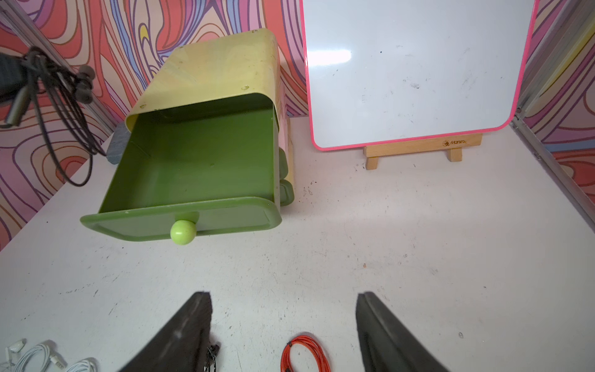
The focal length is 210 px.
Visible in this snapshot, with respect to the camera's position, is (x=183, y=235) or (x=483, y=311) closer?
(x=183, y=235)

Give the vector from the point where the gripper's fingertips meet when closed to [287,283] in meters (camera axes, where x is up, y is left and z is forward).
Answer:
(-0.094, 0.001, 0.234)

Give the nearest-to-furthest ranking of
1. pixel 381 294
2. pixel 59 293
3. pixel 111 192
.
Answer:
pixel 111 192, pixel 381 294, pixel 59 293

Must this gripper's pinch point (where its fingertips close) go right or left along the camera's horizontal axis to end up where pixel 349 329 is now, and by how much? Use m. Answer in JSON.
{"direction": "right", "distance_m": 0.083}

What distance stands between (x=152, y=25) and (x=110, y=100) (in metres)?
0.32

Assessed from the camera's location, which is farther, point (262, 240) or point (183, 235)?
point (262, 240)

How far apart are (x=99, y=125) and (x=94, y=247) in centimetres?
48.2

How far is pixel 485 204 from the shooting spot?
0.35 m

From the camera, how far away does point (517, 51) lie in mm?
333

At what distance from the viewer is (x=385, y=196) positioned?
39.0cm

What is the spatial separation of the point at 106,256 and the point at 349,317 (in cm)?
47.2

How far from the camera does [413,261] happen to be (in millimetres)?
317

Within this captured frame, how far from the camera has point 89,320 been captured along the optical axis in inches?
13.69

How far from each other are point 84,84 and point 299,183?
0.34 meters

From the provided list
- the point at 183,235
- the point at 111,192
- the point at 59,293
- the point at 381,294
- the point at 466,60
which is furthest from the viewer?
the point at 59,293

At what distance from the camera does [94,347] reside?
0.32 meters

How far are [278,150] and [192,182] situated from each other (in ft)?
0.42

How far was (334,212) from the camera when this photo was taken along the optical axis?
38.9 centimetres

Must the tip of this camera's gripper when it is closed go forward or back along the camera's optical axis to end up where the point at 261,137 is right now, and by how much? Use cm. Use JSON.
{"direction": "forward", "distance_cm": 20.4}

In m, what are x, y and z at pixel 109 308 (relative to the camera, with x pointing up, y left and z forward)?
(-0.195, 0.304, 0.355)

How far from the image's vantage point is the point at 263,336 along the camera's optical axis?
0.29 m

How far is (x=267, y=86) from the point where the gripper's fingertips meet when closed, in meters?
0.23

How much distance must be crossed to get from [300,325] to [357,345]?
0.08m

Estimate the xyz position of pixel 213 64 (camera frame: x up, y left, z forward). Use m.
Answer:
(0.169, 0.109, 0.311)

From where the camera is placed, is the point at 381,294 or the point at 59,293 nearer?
the point at 381,294

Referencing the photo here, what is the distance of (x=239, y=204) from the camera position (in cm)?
18.7

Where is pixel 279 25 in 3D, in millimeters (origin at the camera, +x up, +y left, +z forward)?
(345, 17, 480)
